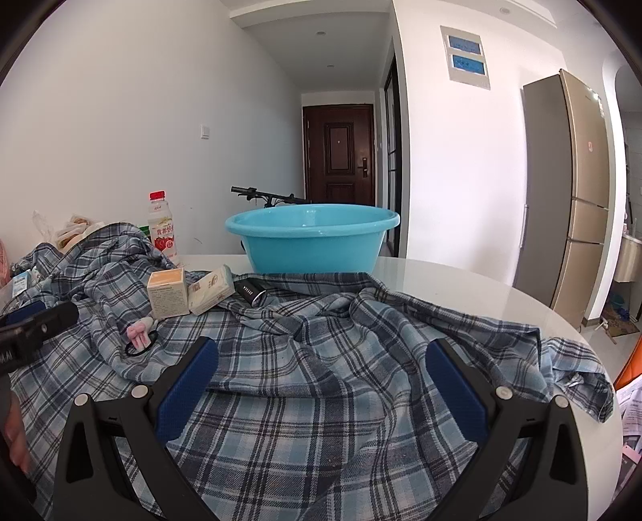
From the camera's viewpoint, the closer of the round white table near column 462, row 281 and the spot at pixel column 470, row 142 is the round white table near column 462, row 281.
For the spot at pixel column 444, row 219 versus the spot at pixel column 209, row 287, closer to the camera is the spot at pixel column 209, row 287.
In this photo, of the turquoise plastic basin near column 313, row 237 and the spot at pixel column 158, row 167, the more distant one is the spot at pixel column 158, row 167.
Of the spot at pixel column 220, row 215 and the spot at pixel column 338, row 102, the camera is closer to the spot at pixel column 220, row 215.
